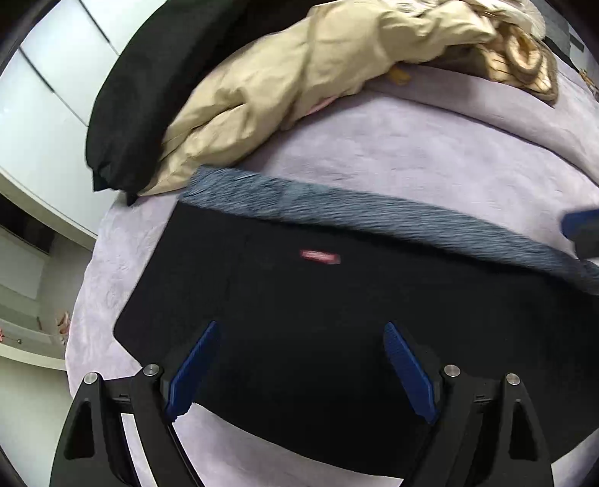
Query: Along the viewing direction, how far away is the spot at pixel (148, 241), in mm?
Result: About 198mm
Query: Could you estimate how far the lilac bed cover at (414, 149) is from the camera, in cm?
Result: About 16.6cm
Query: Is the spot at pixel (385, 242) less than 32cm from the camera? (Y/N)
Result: Y
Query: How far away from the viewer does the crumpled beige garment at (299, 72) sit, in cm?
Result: About 16.5cm
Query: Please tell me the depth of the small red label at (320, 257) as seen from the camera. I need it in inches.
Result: About 5.8in
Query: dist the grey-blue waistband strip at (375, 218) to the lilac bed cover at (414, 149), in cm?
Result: About 7.8cm
